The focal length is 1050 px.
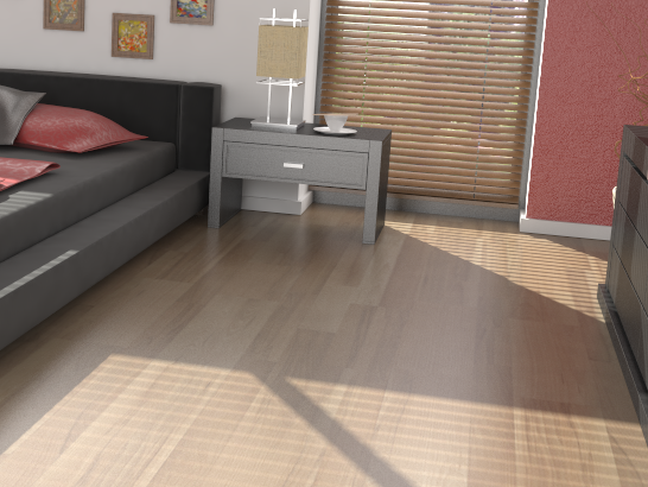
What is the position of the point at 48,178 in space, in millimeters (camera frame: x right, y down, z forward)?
(-952, -222, 3566)

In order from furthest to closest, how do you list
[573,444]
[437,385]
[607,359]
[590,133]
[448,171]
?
[448,171] → [590,133] → [607,359] → [437,385] → [573,444]

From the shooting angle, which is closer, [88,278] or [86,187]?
[88,278]

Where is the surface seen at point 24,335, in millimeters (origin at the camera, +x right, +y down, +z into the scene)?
(-841, 259, 2917)

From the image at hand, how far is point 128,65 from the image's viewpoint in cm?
474

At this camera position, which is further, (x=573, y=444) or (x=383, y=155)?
(x=383, y=155)

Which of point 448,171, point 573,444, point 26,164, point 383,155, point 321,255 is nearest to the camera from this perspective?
point 573,444

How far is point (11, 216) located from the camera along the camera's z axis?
3.01 meters

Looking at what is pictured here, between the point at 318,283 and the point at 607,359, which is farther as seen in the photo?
the point at 318,283

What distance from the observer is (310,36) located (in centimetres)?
465

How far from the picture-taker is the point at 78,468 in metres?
2.16

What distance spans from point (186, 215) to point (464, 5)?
163 cm

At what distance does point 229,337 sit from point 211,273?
27.0 inches

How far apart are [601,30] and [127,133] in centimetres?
203

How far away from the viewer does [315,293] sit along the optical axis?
139 inches

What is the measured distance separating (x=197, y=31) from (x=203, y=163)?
23.8 inches

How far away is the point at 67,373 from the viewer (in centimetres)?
266

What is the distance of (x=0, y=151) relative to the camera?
13.3ft

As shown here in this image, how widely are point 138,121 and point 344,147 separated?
99 cm

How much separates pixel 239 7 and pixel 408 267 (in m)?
1.47

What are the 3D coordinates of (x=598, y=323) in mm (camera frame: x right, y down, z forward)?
(867, 251, 3443)

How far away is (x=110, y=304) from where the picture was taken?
3.25 metres

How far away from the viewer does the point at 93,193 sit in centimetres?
362
